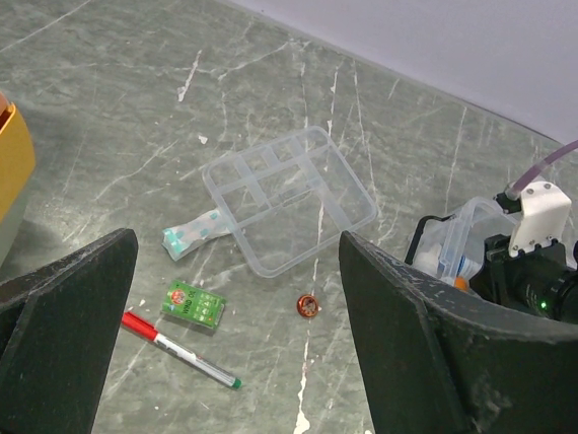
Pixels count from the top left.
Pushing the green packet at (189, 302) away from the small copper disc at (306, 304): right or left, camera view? Left
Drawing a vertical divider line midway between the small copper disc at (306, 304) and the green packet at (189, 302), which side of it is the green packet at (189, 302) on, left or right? Left
